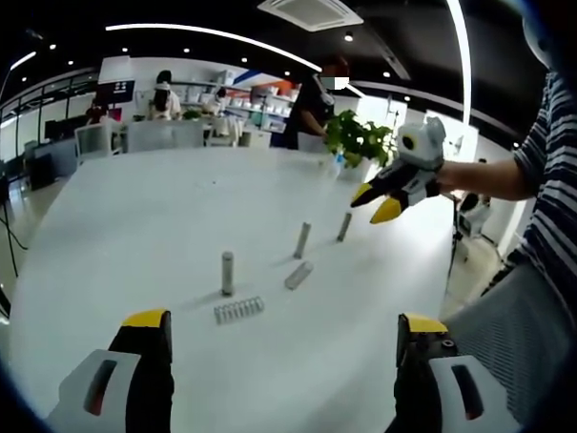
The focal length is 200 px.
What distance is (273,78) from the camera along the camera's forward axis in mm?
4640

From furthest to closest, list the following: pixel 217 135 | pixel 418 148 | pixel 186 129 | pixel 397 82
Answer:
pixel 397 82 > pixel 217 135 > pixel 186 129 > pixel 418 148

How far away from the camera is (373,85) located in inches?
167.73

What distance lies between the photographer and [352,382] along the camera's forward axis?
0.444 ft

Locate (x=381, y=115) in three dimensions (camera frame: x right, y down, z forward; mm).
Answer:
(2574, -2832, 4730)

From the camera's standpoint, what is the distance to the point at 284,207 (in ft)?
1.537

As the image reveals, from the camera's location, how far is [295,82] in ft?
16.077

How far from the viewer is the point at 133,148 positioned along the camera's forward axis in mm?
775

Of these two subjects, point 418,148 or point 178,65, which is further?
point 178,65

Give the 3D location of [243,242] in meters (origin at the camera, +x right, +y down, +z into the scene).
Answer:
(-0.071, 0.041, 0.314)

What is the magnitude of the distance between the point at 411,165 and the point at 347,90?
21.157ft

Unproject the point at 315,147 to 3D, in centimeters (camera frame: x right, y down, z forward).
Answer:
(21.0, -54.6, 152.3)

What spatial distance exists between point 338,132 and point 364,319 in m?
0.863

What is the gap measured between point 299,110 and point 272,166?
2.856 feet

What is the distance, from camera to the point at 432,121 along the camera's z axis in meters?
0.221

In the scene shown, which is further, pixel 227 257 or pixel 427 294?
pixel 427 294

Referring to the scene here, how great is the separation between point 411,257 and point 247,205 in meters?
0.378

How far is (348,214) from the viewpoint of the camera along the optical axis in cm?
35.9

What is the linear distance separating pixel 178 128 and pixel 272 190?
786 millimetres

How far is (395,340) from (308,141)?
151.8 cm

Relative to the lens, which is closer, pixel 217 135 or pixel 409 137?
pixel 409 137

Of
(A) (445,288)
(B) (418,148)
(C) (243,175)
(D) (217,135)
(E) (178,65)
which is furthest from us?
(E) (178,65)

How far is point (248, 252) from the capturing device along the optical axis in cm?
29.4
